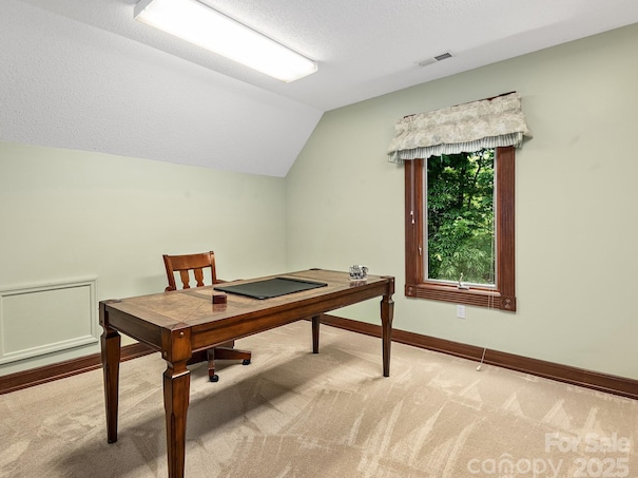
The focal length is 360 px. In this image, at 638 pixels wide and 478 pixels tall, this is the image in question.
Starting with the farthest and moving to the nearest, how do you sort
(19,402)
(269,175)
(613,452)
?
(269,175) > (19,402) > (613,452)

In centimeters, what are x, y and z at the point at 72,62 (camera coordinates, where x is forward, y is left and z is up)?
(227, 158, 112)

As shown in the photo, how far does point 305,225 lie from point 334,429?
2.59 metres

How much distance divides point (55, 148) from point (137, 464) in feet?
7.43

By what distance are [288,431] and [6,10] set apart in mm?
2729

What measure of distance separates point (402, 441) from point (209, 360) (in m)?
1.45

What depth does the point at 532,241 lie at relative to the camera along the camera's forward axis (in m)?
2.68

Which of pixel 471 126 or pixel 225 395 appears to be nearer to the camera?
pixel 225 395

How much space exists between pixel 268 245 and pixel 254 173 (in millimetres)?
855

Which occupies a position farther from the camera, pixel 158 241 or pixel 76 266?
pixel 158 241

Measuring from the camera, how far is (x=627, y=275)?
233cm

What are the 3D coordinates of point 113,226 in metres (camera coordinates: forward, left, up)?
(2.95, 1.71, 0.11)

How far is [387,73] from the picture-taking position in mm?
2954

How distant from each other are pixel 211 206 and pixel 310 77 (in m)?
1.60

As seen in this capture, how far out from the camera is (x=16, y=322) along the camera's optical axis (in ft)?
8.04

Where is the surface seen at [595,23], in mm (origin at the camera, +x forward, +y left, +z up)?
(2274, -1745, 1359)

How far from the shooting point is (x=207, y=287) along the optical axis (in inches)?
90.2

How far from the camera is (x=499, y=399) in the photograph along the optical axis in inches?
90.8

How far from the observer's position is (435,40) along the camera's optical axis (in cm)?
243

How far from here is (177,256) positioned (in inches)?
116

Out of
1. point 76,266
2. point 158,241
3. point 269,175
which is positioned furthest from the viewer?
point 269,175

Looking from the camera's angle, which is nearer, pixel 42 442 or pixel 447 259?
pixel 42 442

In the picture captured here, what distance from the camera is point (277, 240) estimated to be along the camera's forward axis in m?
4.38
